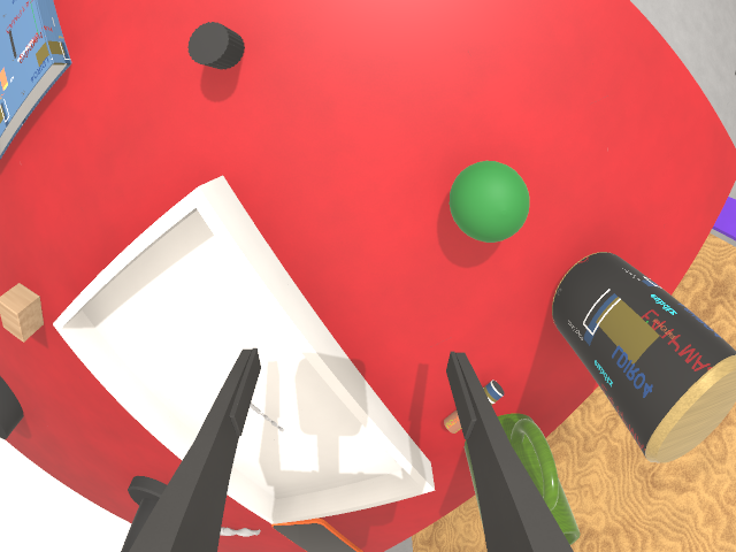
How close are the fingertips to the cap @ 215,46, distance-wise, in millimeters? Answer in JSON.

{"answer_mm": 160}

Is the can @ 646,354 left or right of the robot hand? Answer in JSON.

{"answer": "right"}

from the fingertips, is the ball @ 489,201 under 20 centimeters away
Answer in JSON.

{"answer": true}

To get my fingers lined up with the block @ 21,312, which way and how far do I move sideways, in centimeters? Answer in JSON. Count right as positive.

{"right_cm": -27.8}

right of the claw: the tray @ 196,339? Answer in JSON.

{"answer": false}

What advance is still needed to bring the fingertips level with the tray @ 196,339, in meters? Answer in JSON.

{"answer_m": 0.053}

